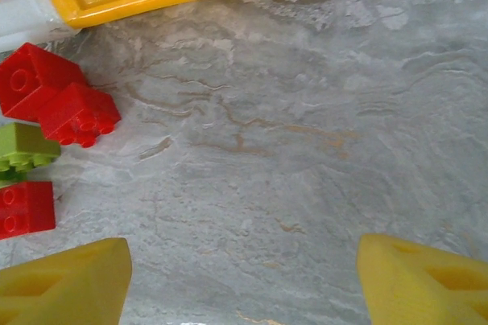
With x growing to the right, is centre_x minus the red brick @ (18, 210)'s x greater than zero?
yes

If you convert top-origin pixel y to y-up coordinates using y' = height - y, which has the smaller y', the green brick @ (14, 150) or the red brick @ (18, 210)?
the red brick

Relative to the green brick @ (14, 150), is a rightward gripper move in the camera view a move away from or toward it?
away from

